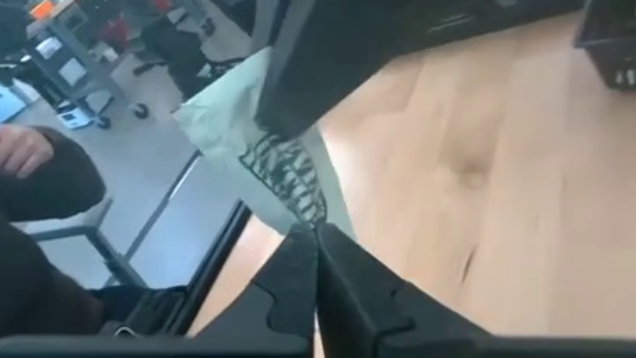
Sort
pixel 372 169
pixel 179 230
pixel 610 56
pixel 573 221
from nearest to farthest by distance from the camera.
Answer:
pixel 573 221 → pixel 610 56 → pixel 372 169 → pixel 179 230

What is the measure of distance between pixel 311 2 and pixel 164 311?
1.238ft

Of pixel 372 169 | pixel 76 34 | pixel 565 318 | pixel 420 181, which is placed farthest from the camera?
pixel 76 34

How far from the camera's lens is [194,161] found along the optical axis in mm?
2718

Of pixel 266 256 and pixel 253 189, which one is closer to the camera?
pixel 253 189

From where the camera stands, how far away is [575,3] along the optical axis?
18.12 inches

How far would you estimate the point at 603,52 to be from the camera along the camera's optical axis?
1.117 ft

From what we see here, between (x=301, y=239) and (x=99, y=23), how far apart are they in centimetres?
440.5

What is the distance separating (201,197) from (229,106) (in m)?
2.32

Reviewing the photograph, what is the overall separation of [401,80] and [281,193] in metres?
0.44

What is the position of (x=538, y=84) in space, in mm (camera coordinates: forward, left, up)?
(415, -190, 82)

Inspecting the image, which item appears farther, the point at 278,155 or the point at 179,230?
the point at 179,230

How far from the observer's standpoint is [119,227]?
260.2 centimetres

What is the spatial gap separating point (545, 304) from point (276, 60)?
242 mm

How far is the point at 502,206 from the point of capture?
0.34 meters

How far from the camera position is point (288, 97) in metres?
0.12

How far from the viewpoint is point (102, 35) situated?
384.7cm

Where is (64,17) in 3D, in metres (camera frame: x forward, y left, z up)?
(3.563, 2.126, 1.363)

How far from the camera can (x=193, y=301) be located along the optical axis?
42.1 cm

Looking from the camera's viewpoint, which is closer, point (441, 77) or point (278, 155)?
point (278, 155)

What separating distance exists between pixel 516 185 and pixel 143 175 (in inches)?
115.34

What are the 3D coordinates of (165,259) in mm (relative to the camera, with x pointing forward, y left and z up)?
(2107, 735, -387)

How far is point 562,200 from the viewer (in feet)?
1.06
